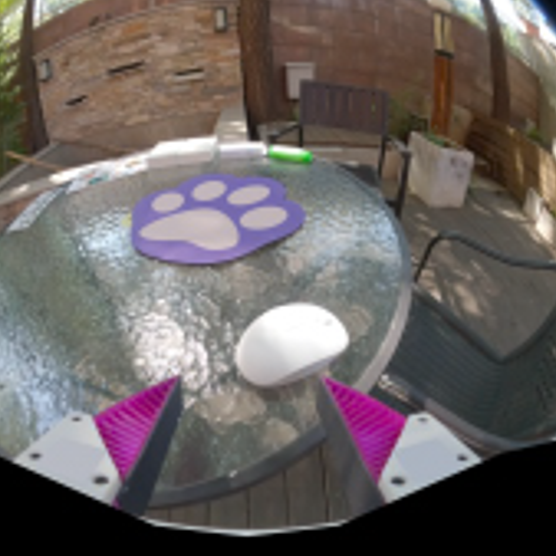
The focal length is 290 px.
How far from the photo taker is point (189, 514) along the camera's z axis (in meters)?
0.63

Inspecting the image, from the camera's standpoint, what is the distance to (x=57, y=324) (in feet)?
0.82

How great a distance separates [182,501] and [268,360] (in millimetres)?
129

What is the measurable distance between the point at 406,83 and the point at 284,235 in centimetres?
390.5

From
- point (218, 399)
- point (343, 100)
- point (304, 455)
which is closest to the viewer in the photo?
point (304, 455)

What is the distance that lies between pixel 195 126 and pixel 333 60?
6.102 feet

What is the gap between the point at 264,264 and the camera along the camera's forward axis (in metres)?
0.33

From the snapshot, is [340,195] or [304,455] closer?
[304,455]

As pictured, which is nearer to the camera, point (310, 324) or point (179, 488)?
point (179, 488)

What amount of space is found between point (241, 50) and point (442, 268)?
2.79 m

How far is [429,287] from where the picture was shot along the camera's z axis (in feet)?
4.54

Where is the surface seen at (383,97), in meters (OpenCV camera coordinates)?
(0.580, -0.935, 1.211)

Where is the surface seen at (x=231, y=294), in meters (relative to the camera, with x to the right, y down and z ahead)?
(-0.047, 0.017, 0.297)

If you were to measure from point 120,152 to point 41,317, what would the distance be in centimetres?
340.3

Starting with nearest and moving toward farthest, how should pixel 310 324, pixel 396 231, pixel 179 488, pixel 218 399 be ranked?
pixel 179 488
pixel 218 399
pixel 310 324
pixel 396 231

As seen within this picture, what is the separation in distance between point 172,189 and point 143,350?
34.5 cm

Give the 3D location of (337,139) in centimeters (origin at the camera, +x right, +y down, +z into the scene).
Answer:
(57.0, -125.8, 239.3)

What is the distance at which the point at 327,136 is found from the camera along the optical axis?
97.18 inches

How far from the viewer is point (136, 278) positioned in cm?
31.1

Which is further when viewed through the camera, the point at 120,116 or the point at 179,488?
the point at 120,116

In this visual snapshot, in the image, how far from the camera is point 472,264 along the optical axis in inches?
60.48

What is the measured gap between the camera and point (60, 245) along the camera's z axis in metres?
0.36

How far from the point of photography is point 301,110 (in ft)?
4.47
